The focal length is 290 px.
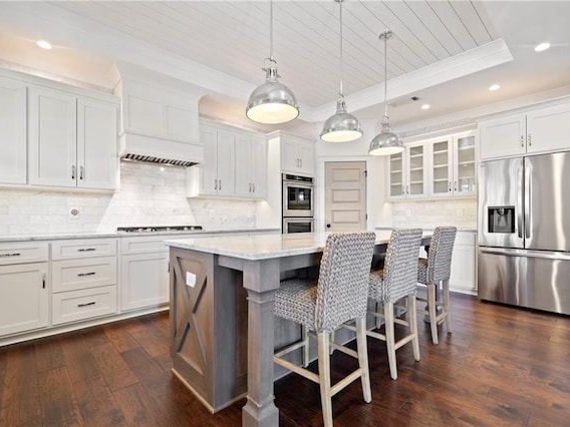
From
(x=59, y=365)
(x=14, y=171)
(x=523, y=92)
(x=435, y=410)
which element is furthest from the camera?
(x=523, y=92)

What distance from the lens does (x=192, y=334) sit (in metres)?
1.86

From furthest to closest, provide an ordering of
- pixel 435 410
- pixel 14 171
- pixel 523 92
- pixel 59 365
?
pixel 523 92 > pixel 14 171 > pixel 59 365 > pixel 435 410

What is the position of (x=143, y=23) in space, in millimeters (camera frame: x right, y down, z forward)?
(-1347, -1800, 2752)

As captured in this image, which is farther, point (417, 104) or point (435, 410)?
point (417, 104)

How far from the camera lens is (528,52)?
9.69 ft

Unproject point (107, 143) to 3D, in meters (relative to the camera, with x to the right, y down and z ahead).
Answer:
(-1.93, -0.76, 3.16)

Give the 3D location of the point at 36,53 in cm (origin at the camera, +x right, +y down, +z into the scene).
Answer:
(-247, -159, 287)

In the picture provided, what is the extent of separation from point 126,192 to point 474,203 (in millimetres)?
4876

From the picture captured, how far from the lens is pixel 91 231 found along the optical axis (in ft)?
10.9

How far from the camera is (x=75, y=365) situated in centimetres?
211

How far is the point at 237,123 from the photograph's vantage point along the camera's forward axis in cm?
488

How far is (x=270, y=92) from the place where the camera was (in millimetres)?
1942

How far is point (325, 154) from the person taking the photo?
509 centimetres

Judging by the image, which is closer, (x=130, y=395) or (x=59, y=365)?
(x=130, y=395)

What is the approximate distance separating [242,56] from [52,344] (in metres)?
3.39

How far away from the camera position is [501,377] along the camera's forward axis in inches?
78.9

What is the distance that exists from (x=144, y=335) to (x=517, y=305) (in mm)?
4152

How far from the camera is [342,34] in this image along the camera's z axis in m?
2.97

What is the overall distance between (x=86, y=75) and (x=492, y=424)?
4570 millimetres

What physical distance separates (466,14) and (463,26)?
181 millimetres

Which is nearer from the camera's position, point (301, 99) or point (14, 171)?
point (14, 171)

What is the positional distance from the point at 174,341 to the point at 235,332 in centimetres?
60
